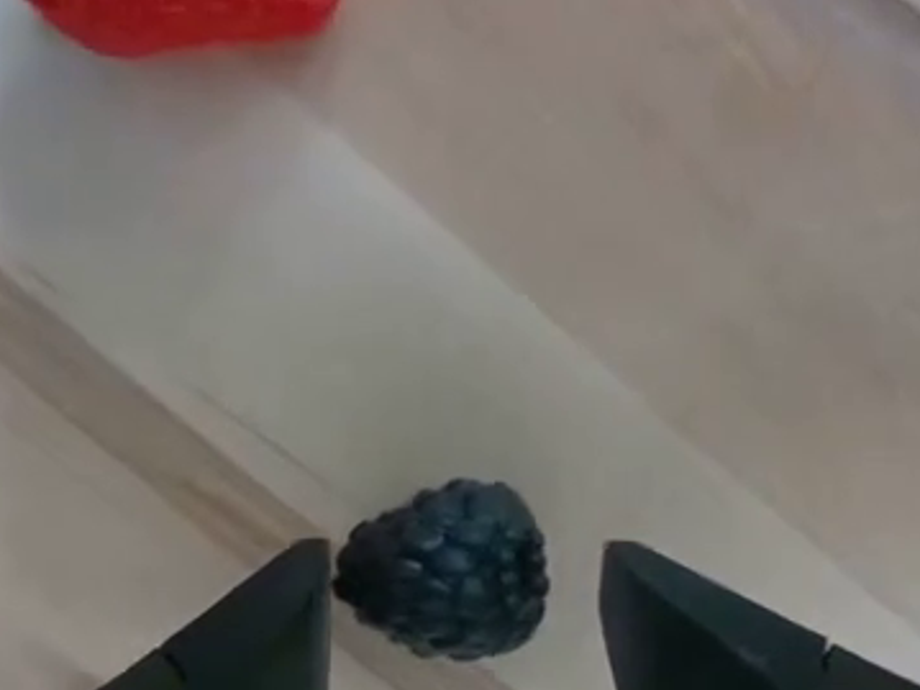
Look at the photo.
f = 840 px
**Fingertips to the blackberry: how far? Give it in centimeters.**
0.7 cm

